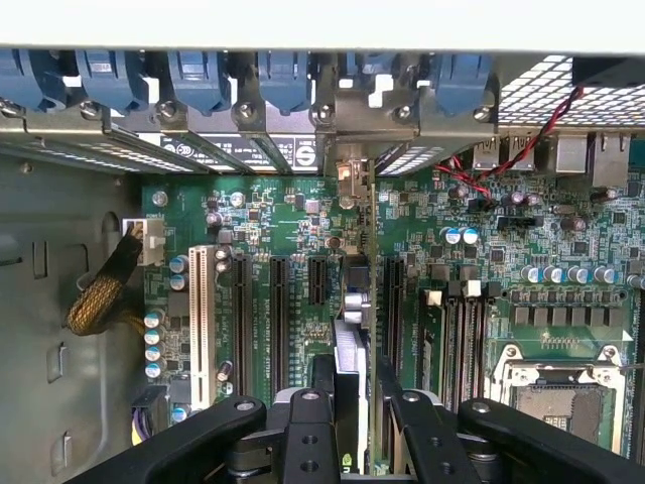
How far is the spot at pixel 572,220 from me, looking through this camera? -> It's about 208 mm away.
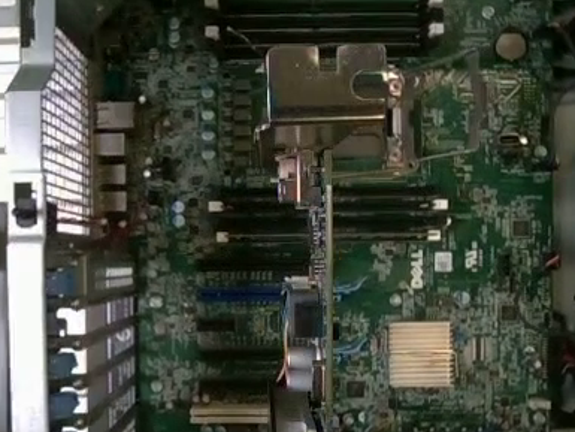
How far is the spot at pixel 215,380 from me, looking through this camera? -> It's about 393 mm away.
